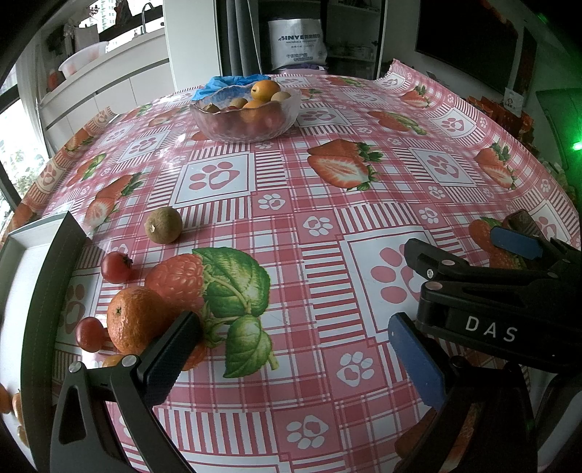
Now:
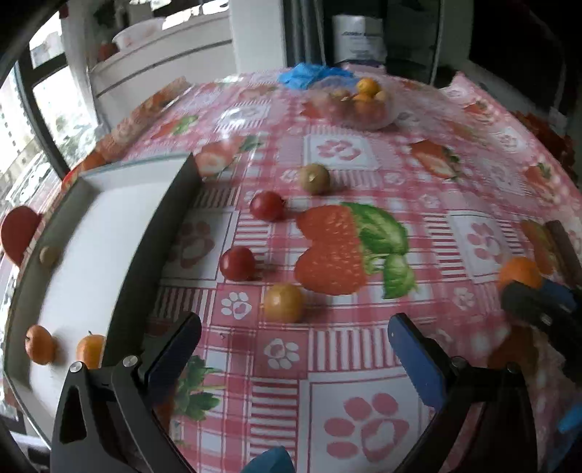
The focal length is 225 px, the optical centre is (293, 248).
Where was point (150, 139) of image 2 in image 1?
[66, 186]
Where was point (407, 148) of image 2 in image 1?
[304, 155]
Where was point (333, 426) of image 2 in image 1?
out of view
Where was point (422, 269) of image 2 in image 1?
[287, 334]
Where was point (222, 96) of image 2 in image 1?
[134, 127]
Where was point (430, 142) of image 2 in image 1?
[342, 141]
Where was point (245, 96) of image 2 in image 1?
[153, 124]
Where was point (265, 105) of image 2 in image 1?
[165, 132]
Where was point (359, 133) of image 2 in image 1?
[247, 148]
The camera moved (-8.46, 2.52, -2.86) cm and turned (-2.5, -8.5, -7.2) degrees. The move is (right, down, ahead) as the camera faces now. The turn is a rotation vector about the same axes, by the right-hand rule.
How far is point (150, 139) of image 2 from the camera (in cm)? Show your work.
Same point in image 1: (66, 186)
Lens distortion: too large to triangulate
Depth ≈ 29.1 cm
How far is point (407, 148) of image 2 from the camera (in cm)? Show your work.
Same point in image 1: (304, 155)
Lens distortion: too large to triangulate
Depth ≈ 22.8 cm
